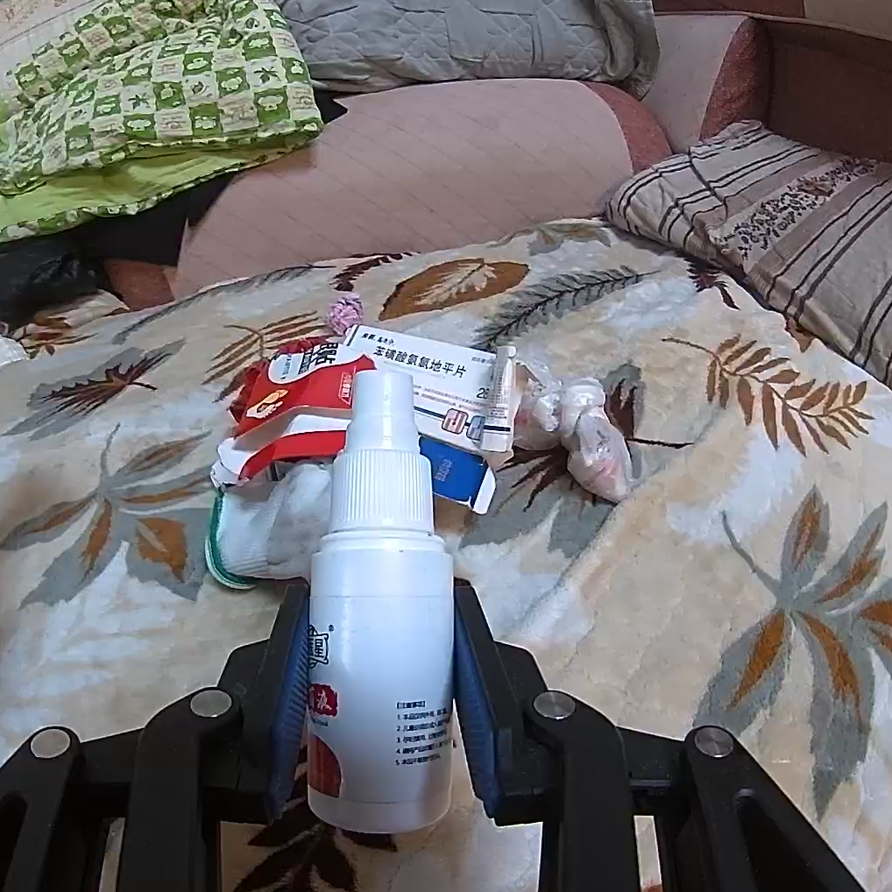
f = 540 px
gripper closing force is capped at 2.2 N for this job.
Q: How far is the white sock-like cloth seen at 279,519 from where the picture was taken?
A: approximately 21.2 centimeters
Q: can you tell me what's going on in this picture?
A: a black gripper is over a leaf-patterned blanket with a small pile of boxes, a white knit item and a knotted plastic bag on it, with pillows and bedding behind.
Q: Could you estimate how far the white spray bottle seen at 379,628 is from the camera?
A: approximately 9.6 centimeters
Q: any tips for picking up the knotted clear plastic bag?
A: grip it gently by the knot
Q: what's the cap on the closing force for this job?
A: the closing force is capped at 2.2 N.
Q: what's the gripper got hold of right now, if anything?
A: a white spray bottle
Q: Guess how far the white medicine box seen at 428,383 is from the lens.
A: approximately 27.5 centimeters
Q: Is the white spray bottle seen at 379,628 small enough across to fit a 6 centimeters opening? (yes/no)
A: yes
